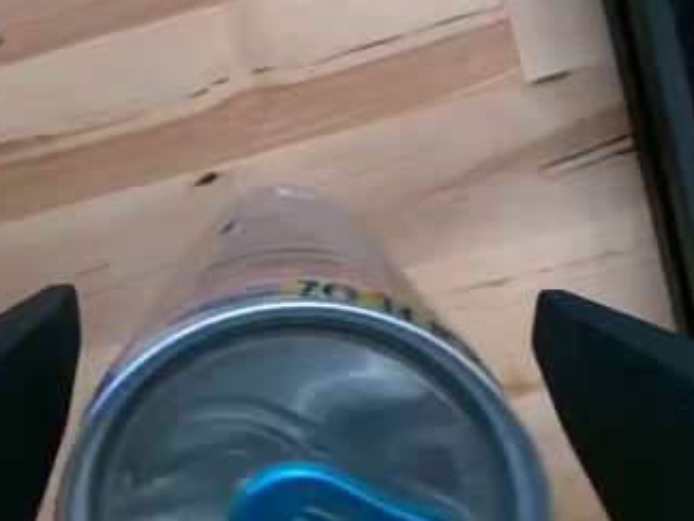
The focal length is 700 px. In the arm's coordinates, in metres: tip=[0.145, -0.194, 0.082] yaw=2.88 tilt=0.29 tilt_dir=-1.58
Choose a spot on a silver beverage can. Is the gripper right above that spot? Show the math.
Silver beverage can: at (300, 451)
Spot straight below the gripper: (328, 314)
Error right in the image: about -0.003 m
Error up in the image: about -0.005 m
Image right, in the arm's axes = (cos(yaw), sin(yaw)) = (cos(2.88), sin(2.88)) = (-0.966, 0.259)
Image up, in the arm's axes = (-sin(yaw), cos(yaw)) = (-0.259, -0.966)
Move = error right * image right + error up * image up = -0.003 * (-0.966, 0.259) + (-0.005) * (-0.259, -0.966) = (0.004, 0.004) m
Goal = tip + move = (0.145, -0.194) + (0.004, 0.004) = (0.149, -0.190) m
Distance to move = sqrt(0.004^2 + 0.004^2) = 0.006 m
Lined up (within 0.02 m)? 0.006 < 0.02, so yes
